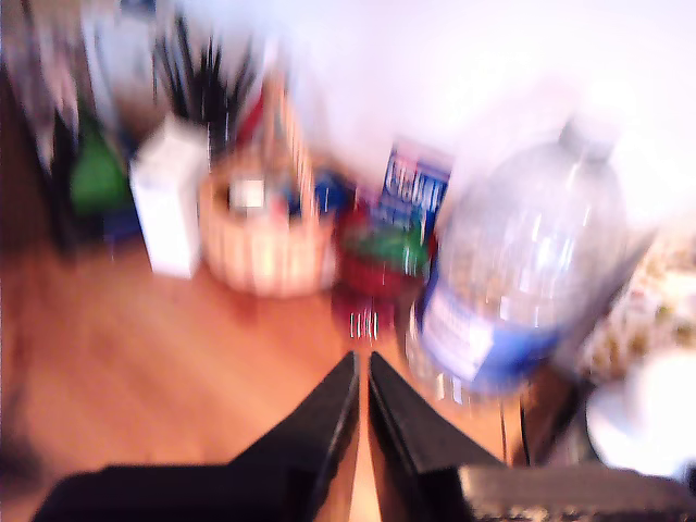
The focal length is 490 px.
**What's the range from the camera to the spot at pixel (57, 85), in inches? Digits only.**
23.4

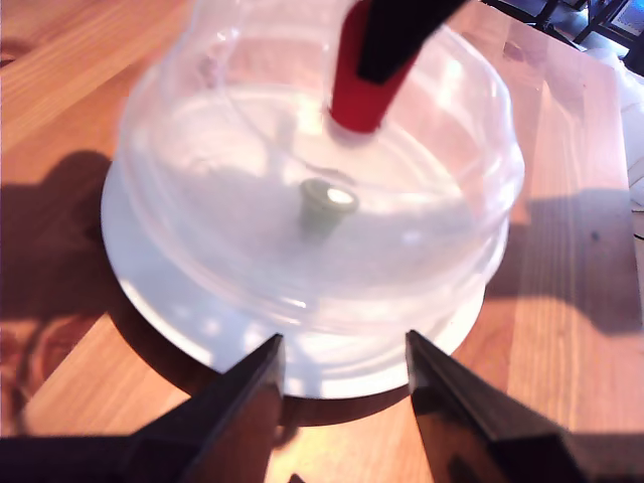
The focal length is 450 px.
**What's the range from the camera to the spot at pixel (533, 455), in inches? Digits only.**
2.5

